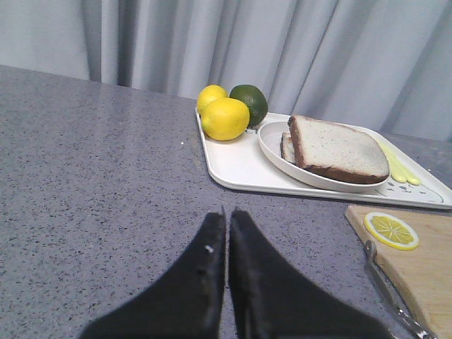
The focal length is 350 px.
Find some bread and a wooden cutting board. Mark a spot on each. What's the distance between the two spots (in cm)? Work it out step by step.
Bread: pixel (337, 152), depth ≈ 47.7 cm
Wooden cutting board: pixel (419, 272), depth ≈ 33.1 cm
Offset across the image ≈ 11.9 cm
Depth offset = 47.7 - 33.1 = 14.6 cm
Distance = √(offset across the image² + depth offset²) = √(11.9² + 14.6²) = 18.8 cm
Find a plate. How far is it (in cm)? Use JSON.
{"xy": [269, 133], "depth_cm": 58.1}
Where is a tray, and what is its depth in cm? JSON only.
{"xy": [239, 166], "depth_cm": 47.3}
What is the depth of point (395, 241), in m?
0.360
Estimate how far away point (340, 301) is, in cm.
6.8
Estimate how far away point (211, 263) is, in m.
0.087
